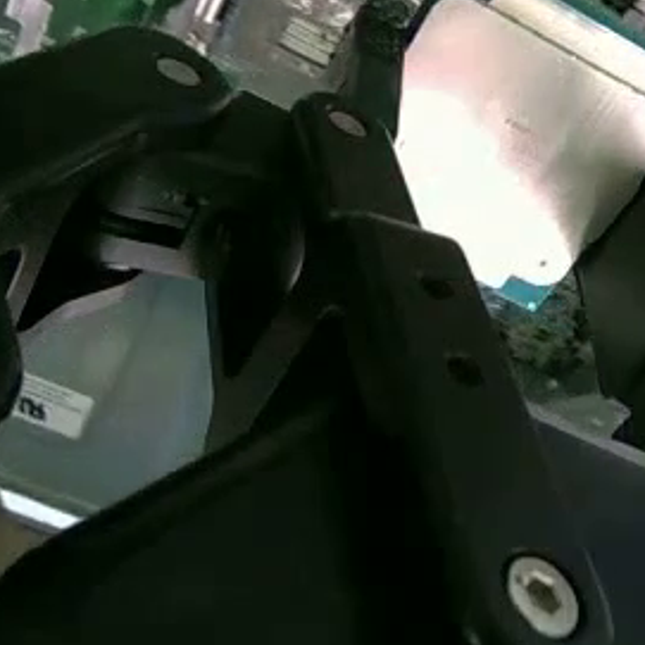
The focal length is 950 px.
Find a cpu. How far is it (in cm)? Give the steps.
Pixel: (520, 136)
Opposite edges: (402, 61), (633, 199)
Apparent span = sqrt((633 - 402)^2 + (199 - 61)^2) = 269 px
True span: about 4.2 cm
Depth = focal length * true span / apparent span = 950 * 4.2 / 269 = 14.8 cm
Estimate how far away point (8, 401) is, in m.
0.06
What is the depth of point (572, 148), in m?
0.15
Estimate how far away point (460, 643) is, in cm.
5.8
